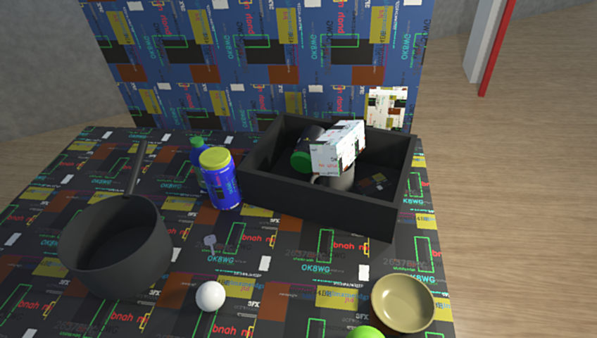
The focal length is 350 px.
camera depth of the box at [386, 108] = 0.942 m.
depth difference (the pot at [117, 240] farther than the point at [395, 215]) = 0.120 m.
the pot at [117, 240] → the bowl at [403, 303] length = 0.668 m.
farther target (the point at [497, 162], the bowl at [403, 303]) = The point at [497, 162].
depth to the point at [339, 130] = 0.831 m.
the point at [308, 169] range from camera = 0.866 m.
